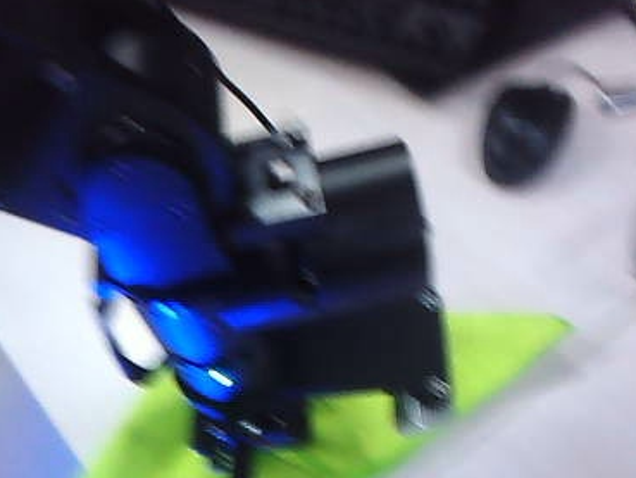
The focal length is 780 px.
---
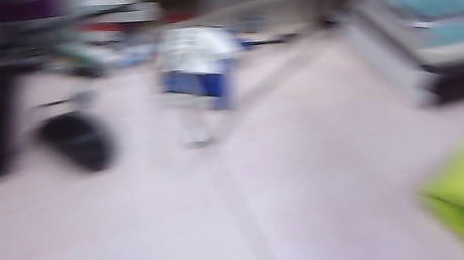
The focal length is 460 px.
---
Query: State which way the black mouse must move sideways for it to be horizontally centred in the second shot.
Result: Right.
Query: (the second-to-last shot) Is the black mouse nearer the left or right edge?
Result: Right.
